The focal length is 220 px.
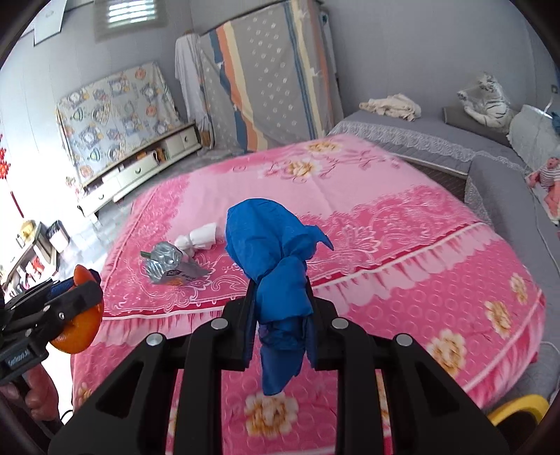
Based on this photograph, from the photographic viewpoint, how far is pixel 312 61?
1.412m

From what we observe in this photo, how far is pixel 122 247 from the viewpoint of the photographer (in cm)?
35.7

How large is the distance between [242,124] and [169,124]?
3.643 feet

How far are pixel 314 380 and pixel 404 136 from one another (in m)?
1.352

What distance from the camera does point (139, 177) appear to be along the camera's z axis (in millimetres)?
2177

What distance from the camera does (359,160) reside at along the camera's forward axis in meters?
0.465

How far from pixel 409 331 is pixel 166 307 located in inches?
11.23

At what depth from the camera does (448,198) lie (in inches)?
12.11

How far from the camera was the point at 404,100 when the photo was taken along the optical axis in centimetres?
130.2

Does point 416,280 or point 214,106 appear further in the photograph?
point 214,106

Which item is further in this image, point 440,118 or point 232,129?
point 232,129

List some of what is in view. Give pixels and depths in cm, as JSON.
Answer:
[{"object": "bed", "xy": [402, 245], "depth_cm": 25.6}, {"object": "crumpled blue glove", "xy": [273, 245], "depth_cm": 11.5}]

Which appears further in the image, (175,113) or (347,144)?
(175,113)

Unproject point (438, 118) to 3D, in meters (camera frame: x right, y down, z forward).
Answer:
(1.473, -1.016, 1.403)

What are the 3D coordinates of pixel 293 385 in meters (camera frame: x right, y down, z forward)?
(0.012, 0.138, 0.151)

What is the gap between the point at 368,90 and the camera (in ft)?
5.592

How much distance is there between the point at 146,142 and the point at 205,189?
249.9 cm

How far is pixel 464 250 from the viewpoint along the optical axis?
0.213 meters
